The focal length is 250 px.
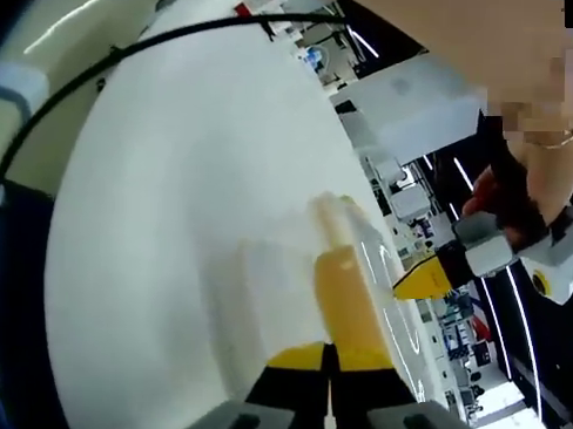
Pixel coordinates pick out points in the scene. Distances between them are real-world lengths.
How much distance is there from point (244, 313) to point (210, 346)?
39mm

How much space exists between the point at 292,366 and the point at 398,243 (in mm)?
2639

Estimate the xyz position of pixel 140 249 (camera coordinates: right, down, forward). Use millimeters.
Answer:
(-77, 16, 112)

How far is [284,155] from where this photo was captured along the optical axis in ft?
1.159

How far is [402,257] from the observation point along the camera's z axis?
236.9cm

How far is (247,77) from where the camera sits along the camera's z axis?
1.176 ft

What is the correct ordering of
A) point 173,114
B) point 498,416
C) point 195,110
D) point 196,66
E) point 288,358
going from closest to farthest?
point 288,358 < point 173,114 < point 195,110 < point 196,66 < point 498,416

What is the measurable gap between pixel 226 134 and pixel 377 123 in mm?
3075

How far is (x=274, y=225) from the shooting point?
0.241 metres

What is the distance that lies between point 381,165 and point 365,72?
5.932 ft

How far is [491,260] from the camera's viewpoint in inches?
5.20

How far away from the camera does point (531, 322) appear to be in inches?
97.71

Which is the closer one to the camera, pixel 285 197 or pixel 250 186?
pixel 250 186

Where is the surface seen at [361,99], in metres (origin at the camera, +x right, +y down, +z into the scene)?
(0.982, -1.664, 3.123)

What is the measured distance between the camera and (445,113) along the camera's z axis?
102.04 inches

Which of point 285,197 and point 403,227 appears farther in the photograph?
point 403,227

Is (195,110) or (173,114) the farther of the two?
(195,110)

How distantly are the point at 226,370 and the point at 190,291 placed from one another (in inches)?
1.94

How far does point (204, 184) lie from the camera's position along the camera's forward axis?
179 millimetres

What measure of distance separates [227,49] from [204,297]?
37.8 cm

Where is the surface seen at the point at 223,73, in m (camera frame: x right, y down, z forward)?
(-0.092, -0.189, 0.287)

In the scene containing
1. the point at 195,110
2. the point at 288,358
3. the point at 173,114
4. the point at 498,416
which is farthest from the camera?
the point at 498,416

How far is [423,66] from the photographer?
2774 mm
